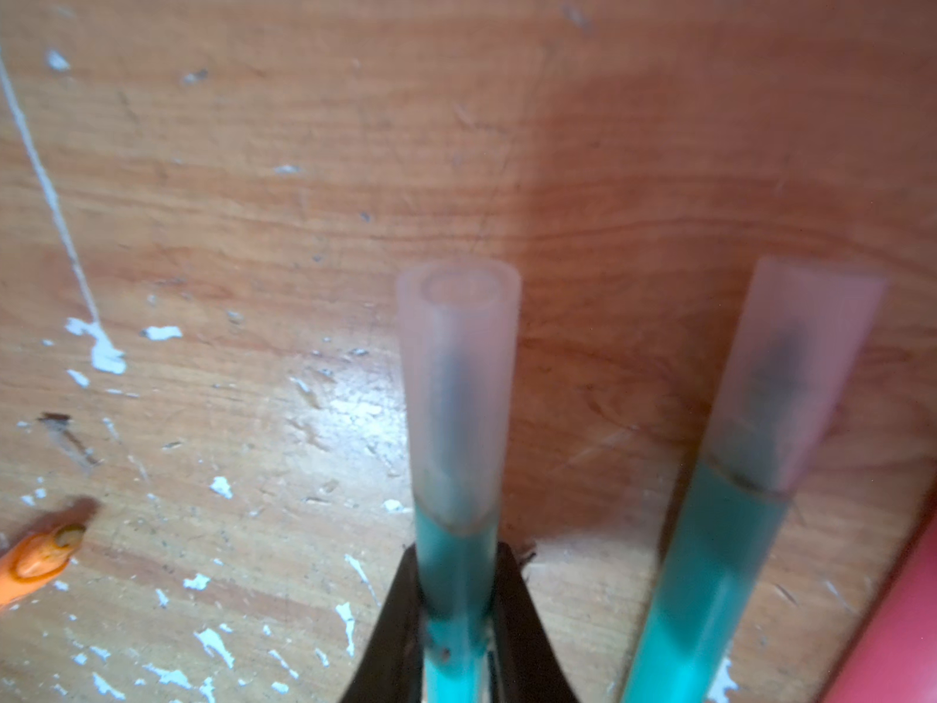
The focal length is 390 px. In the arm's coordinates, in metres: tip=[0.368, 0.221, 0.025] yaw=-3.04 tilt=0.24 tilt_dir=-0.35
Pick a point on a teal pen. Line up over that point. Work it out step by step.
Teal pen: at (454, 584)
Spot straight below the gripper: (453, 565)
Offset right in the picture ≈ 0.004 m
Offset up in the picture ≈ 0.013 m, after correcting for the viewing angle (in raw pixels, the point is below the landing spot)
Picture right, in the arm's axes = (cos(yaw), sin(yaw)) = (cos(-3.04), sin(-3.04)) = (-0.995, -0.101)
Picture up, in the arm's axes = (-sin(yaw), cos(yaw)) = (0.101, -0.995)
Move = offset right · picture right + offset up · picture up = 0.004 · (-0.995, -0.101) + 0.013 · (0.101, -0.995) = (-0.003, -0.013) m
Target = tip + move = (0.368, 0.221) + (-0.003, -0.013) = (0.365, 0.208) m
Distance to move = √((-0.003)² + (-0.013)²) = 0.013 m
Already lined up (within 0.02 m)? 0.013 < 0.02, so yes
